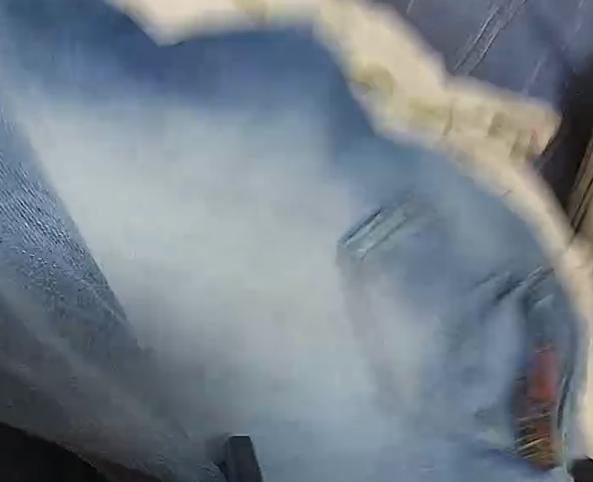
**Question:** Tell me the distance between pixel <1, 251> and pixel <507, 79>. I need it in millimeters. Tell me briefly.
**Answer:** ~423 millimetres

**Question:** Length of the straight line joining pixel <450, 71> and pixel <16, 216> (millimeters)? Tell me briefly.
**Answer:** ~370 millimetres

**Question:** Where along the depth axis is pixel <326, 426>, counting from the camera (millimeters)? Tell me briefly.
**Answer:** Close to 148 millimetres.

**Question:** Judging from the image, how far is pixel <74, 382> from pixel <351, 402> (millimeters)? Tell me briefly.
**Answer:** About 90 millimetres.

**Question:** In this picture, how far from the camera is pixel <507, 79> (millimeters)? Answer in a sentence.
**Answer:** Pixel <507, 79> sits about 411 millimetres away.

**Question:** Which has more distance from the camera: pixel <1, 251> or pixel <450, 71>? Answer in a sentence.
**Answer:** It would be pixel <450, 71>.

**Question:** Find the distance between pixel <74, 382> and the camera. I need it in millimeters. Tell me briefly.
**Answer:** 98 millimetres or so.

